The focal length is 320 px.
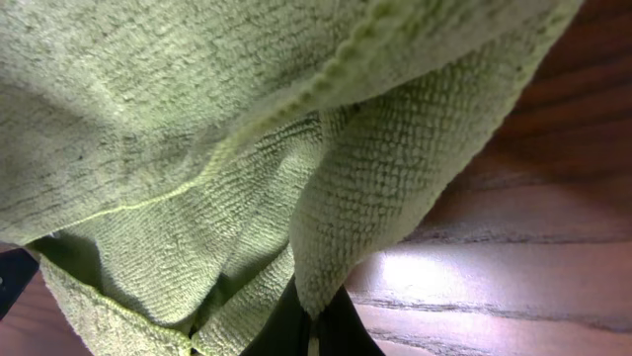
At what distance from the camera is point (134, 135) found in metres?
0.12

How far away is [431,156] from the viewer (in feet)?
0.24

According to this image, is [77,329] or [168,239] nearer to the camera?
[168,239]

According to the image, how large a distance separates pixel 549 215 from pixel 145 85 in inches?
4.75

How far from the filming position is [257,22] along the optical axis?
82 millimetres

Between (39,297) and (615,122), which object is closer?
(615,122)

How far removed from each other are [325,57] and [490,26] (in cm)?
3.7

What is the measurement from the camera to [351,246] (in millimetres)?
78

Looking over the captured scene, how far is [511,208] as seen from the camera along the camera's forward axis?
8.2 cm

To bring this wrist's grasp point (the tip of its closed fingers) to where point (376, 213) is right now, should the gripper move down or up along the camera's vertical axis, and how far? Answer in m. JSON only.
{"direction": "up", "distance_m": 0.026}

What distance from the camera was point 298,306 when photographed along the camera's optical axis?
0.07 m

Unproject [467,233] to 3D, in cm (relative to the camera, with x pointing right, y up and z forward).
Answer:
(4.3, -1.6, 8.9)

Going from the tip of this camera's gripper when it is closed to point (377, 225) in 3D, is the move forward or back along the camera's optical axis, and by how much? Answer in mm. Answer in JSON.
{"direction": "back", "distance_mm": 17}

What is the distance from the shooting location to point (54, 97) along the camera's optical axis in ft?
0.38

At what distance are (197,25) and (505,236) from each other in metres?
0.10

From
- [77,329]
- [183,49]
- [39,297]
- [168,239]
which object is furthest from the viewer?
[39,297]

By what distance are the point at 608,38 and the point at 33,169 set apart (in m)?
0.20

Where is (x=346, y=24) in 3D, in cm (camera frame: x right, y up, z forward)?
(0.8, 3.6, 7.5)

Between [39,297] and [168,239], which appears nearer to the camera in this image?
[168,239]

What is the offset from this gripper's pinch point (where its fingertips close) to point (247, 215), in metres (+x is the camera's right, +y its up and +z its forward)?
(-0.022, 0.022, 0.013)

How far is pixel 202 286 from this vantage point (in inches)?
4.92

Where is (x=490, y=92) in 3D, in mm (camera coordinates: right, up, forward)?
(39, 19, 71)

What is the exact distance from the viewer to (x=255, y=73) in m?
0.09

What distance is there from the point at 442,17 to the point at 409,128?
0.93 inches

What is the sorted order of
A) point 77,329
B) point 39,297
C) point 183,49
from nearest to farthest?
point 183,49 → point 77,329 → point 39,297

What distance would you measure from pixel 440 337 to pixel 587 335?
3.8 cm

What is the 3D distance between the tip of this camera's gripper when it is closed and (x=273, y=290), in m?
0.02
